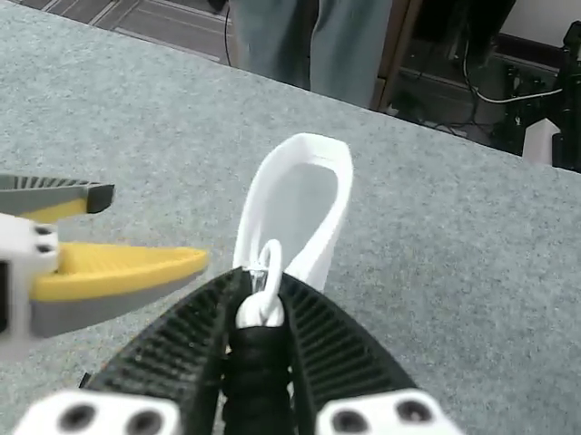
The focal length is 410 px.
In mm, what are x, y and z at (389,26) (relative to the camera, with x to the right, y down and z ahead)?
(263, -474, 1051)

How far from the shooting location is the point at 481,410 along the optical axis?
1.088 ft

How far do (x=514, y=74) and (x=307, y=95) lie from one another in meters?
1.198

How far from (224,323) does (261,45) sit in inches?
36.66

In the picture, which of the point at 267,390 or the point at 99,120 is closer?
the point at 267,390

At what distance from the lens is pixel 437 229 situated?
0.412m

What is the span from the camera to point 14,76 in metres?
0.514

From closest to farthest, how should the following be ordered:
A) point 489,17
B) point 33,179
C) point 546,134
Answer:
point 33,179, point 546,134, point 489,17

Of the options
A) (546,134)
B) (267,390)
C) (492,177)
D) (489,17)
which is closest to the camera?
(267,390)

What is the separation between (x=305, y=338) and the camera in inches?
3.95

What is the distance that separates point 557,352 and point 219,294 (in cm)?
35.9

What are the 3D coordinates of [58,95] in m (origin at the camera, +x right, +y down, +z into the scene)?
(-0.274, -0.142, 0.499)

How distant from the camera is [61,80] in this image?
0.512 m

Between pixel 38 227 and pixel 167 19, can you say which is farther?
pixel 167 19

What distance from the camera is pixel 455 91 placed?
1.354m

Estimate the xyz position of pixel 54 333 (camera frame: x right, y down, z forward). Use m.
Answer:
(-0.077, 0.040, 0.139)

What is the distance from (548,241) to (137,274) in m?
0.405

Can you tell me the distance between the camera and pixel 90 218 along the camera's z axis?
417 millimetres

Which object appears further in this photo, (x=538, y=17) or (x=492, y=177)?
(x=538, y=17)

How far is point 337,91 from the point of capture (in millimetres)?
939

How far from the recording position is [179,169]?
44.8cm

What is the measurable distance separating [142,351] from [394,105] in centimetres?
133.7

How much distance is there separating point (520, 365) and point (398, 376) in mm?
329
